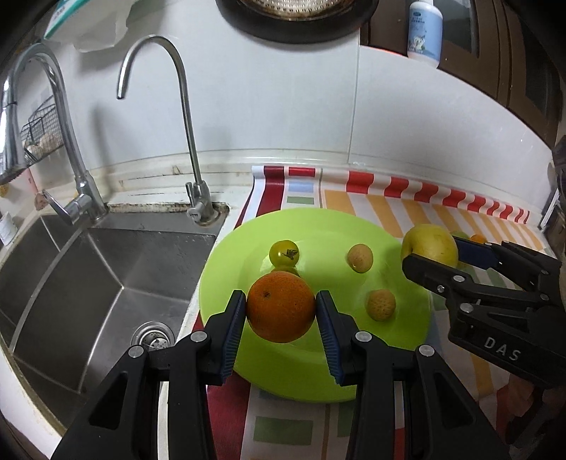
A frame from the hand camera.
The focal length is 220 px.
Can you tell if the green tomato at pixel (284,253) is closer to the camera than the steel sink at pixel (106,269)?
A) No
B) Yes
B

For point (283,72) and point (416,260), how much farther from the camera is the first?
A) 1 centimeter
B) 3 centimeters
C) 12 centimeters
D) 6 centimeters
C

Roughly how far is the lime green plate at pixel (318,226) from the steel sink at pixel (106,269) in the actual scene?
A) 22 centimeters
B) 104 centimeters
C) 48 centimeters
C

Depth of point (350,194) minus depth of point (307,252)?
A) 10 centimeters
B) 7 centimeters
A

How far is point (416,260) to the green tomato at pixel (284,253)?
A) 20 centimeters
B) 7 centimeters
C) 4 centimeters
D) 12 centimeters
D

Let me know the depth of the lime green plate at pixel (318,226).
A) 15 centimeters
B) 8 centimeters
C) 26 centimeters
C

